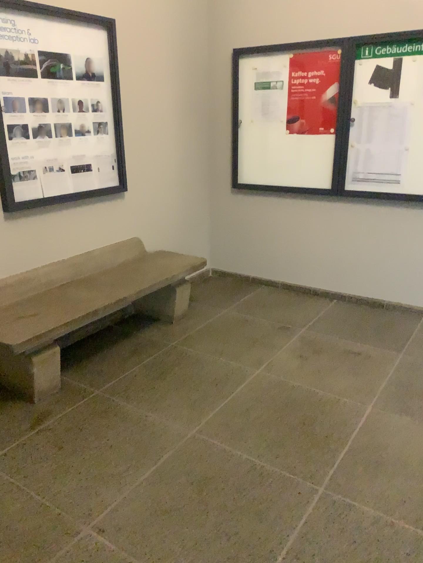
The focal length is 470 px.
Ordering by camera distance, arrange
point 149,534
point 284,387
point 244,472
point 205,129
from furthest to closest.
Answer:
point 205,129, point 284,387, point 244,472, point 149,534

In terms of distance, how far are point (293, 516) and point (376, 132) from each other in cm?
269

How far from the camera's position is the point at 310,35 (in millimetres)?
3500

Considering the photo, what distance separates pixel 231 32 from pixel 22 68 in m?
1.93

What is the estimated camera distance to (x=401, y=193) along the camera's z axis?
3.43 metres

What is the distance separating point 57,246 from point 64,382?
2.95ft

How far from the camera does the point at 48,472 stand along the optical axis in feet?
6.78

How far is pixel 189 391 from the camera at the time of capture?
8.79 feet

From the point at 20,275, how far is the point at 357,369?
2149 millimetres

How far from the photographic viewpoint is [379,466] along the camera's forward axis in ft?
6.83

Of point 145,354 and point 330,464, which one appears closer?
point 330,464

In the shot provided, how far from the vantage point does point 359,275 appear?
3795 millimetres

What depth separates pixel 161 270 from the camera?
3.38 m

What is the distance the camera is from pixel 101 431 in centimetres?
235

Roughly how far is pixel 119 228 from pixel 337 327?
178cm

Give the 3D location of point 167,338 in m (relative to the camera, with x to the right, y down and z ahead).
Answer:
(-0.30, 0.45, 3.30)

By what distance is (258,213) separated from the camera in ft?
13.7

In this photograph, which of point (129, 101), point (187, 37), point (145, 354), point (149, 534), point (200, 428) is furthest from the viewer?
point (187, 37)

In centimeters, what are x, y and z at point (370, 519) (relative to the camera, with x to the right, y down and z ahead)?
(62, 95, 182)

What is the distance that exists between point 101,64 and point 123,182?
2.60 feet

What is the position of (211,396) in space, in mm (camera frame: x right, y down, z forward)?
(5, 681, 2637)

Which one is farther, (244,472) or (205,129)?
(205,129)
